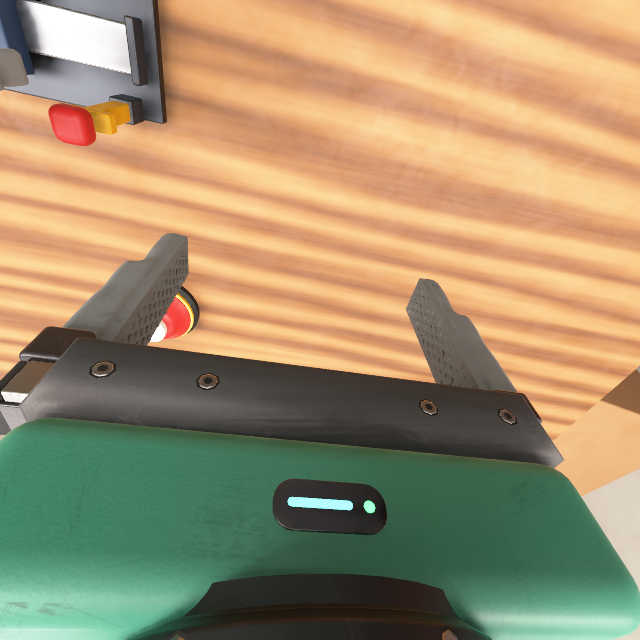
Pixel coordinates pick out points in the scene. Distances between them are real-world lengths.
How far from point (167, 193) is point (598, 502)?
138.75 inches

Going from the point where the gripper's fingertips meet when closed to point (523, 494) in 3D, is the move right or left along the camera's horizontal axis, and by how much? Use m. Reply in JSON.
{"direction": "right", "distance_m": 0.046}

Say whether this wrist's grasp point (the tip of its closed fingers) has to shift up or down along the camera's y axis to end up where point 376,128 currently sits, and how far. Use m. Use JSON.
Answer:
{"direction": "up", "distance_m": 0.195}

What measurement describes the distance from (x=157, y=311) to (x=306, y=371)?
7.4 cm

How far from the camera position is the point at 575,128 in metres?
0.37

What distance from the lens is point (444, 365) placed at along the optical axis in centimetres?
13.0

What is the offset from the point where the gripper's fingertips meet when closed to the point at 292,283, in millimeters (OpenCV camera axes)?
(-35, -34, 343)

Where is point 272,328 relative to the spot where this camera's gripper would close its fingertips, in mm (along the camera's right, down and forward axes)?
(-74, 36, 400)

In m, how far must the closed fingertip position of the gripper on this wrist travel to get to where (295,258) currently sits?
0.33

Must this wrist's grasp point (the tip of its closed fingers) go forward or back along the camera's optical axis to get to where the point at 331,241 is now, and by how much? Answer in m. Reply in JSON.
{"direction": "forward", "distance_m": 0.300}

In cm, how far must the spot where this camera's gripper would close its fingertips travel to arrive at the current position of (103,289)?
8.5

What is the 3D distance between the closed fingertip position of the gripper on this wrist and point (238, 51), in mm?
312

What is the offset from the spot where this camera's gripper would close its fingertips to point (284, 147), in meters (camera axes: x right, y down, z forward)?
(-0.035, -0.181, 0.226)

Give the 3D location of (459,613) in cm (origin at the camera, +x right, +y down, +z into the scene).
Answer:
(2.0, 4.3, 4.9)

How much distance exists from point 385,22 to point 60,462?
423 millimetres

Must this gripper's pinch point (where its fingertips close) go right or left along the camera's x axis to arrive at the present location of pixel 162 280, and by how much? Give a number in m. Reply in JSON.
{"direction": "left", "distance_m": 0.052}

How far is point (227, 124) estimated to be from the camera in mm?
376

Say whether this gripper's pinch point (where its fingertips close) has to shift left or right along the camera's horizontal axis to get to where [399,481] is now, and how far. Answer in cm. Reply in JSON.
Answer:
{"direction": "right", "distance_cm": 2.1}

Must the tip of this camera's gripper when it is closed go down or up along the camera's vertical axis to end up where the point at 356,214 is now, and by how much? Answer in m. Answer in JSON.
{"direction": "up", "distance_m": 0.118}

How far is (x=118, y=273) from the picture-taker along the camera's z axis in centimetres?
11.5
